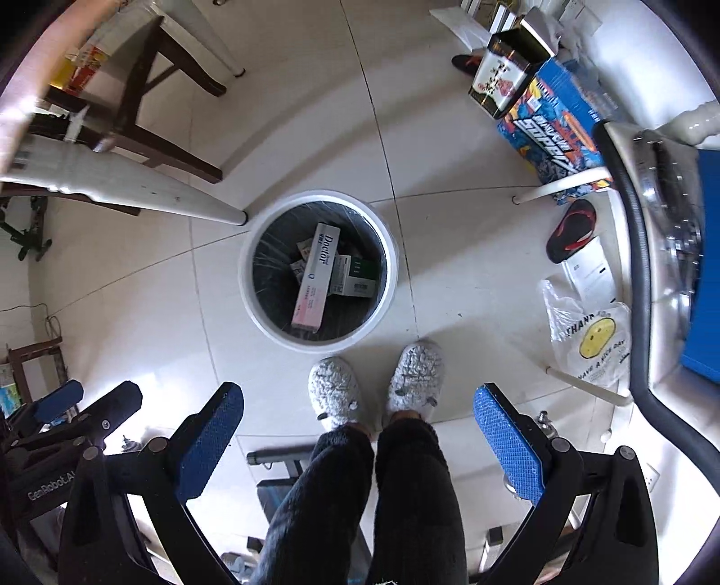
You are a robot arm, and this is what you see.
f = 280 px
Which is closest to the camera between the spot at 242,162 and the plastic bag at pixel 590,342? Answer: plastic bag at pixel 590,342
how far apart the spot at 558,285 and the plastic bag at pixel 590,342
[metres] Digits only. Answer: 0.178
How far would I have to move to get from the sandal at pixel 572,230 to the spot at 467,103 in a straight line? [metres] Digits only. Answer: 0.457
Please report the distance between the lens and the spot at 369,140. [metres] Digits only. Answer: 0.622
